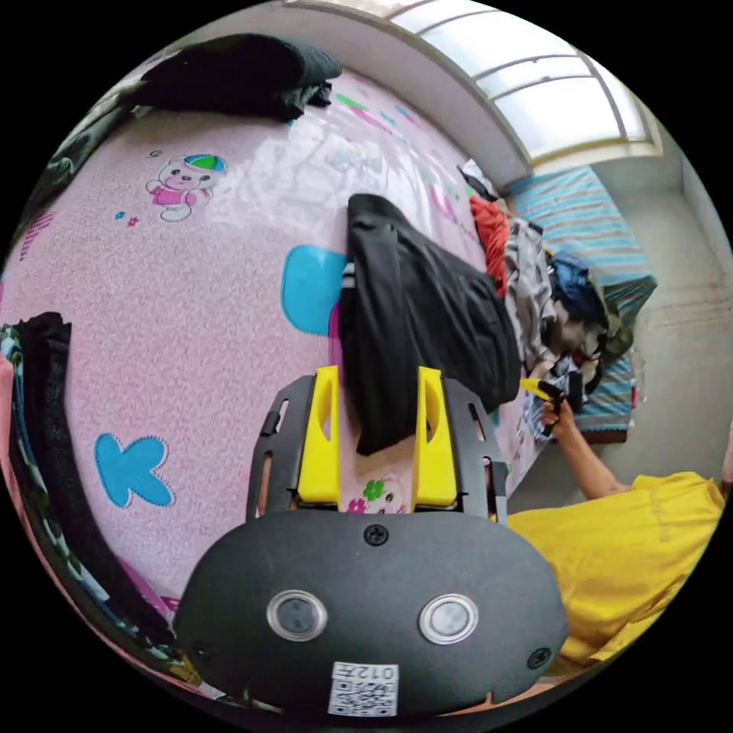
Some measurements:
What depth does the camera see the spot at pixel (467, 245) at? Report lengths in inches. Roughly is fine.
26
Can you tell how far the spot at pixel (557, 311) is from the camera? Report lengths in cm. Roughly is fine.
83
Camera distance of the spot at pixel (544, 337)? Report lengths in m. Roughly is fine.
0.88
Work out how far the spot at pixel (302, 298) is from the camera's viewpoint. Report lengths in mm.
280
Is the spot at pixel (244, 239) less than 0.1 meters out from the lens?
No.
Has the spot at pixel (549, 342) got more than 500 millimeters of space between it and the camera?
Yes.
